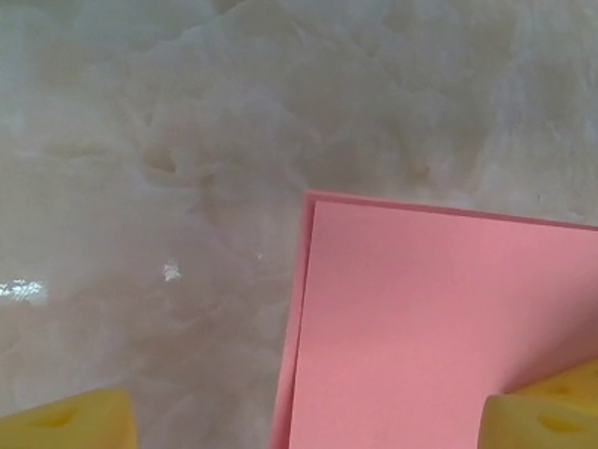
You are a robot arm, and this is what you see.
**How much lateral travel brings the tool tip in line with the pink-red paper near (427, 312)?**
Right 2.5cm

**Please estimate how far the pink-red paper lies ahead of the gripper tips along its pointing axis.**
About 3.4cm

